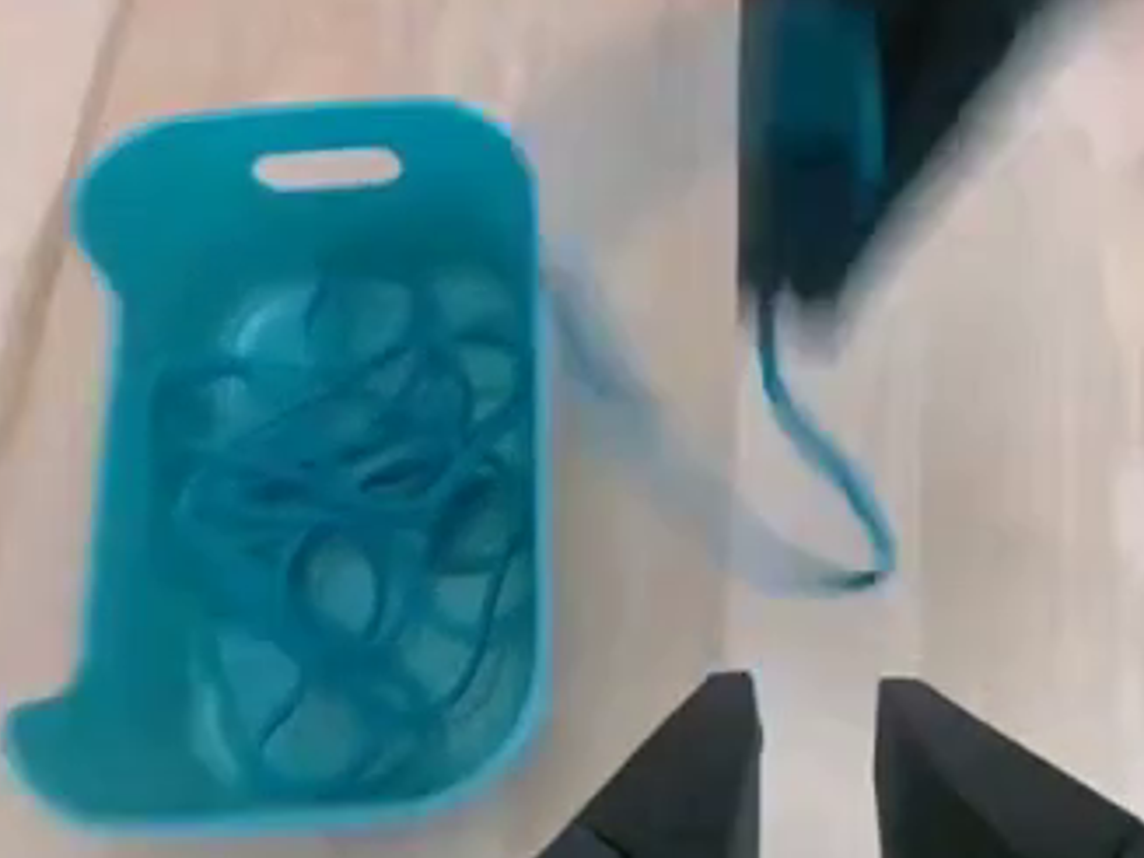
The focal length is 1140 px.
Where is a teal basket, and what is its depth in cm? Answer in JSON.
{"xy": [211, 733], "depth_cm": 26.2}
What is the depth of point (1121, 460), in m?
0.284
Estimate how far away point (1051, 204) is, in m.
0.307
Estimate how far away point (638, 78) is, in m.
0.322
